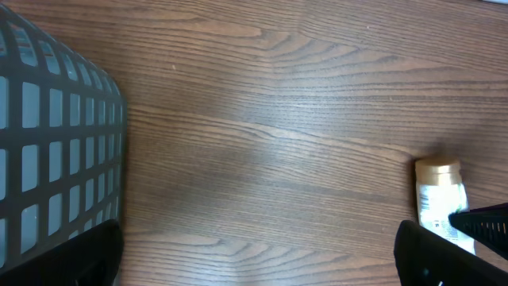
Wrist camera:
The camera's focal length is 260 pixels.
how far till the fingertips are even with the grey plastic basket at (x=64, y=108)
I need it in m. 0.100 metres
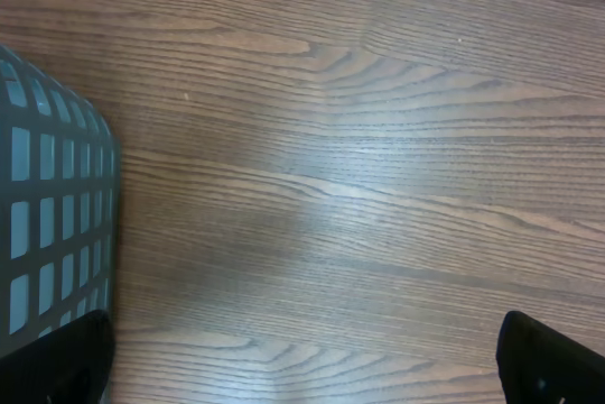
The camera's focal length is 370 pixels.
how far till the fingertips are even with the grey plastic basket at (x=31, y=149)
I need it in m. 0.100 metres
